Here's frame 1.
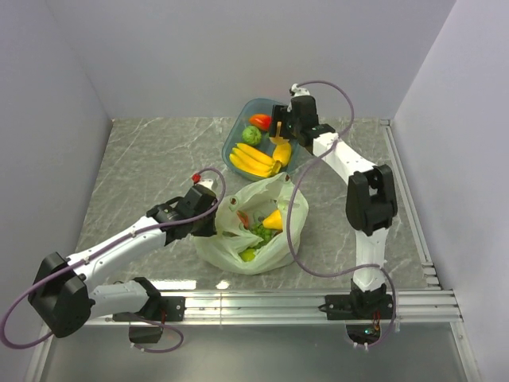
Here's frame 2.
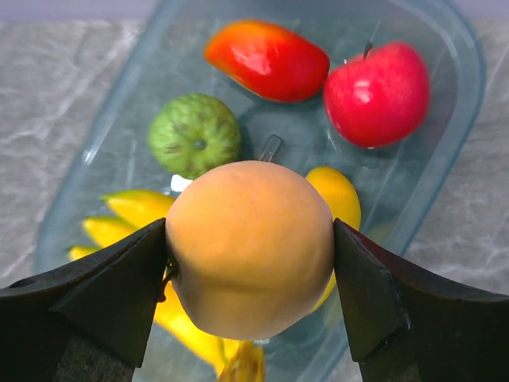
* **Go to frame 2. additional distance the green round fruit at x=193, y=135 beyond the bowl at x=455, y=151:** 2 in
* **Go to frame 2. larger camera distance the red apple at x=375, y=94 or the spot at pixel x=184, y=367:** the spot at pixel x=184, y=367
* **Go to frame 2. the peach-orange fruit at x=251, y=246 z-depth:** 4 in
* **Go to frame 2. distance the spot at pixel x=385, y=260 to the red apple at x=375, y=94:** 6 in
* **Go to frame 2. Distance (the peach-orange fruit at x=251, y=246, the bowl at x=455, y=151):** 6 in
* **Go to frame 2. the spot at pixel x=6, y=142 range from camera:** 16 in
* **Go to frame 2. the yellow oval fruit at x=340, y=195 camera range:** 10 in
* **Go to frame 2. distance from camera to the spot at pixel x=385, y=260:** 4 in
